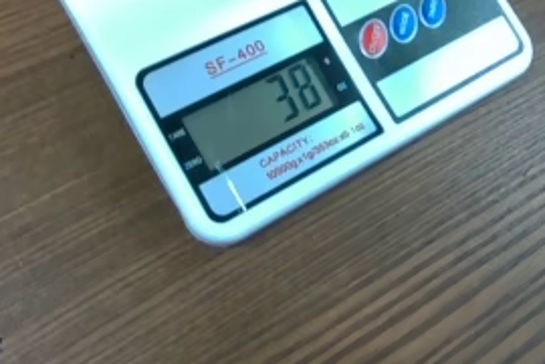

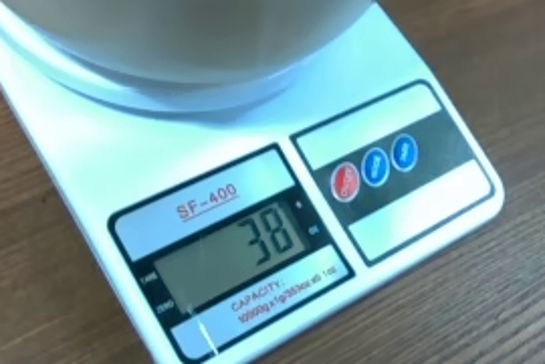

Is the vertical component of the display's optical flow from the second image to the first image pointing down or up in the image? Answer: up
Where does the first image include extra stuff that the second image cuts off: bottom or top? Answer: bottom
